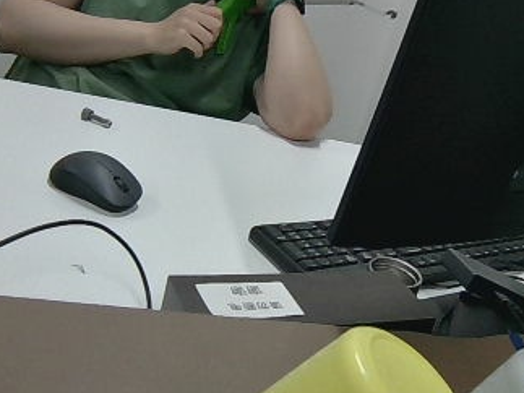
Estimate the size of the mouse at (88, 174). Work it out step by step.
True size: about 9.9 cm
Edges: (57, 161), (140, 197)
Apparent size = sqrt((140 - 57)^2 + (197 - 161)^2) = 90 px
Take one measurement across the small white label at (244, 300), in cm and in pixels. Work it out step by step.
True size: about 7.8 cm
Edges: (203, 301), (294, 299)
Apparent size = sqrt((294 - 203)^2 + (301 - 299)^2) = 91 px
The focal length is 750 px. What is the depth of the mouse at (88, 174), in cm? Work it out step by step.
Depth = focal length * true size / apparent size = 750 * 9.9 / 90 = 82.5 cm
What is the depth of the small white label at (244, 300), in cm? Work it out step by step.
Depth = focal length * true size / apparent size = 750 * 7.8 / 91 = 64.3 cm
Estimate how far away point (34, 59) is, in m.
1.175
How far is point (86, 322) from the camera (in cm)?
47.4
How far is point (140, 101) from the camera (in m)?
1.222
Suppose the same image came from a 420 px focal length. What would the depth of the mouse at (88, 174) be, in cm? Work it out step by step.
Depth = focal length * true size / apparent size = 420 * 9.9 / 90 = 46.2 cm
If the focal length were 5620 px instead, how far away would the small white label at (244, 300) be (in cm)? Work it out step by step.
Depth = focal length * true size / apparent size = 5620 * 7.8 / 91 = 481.7 cm
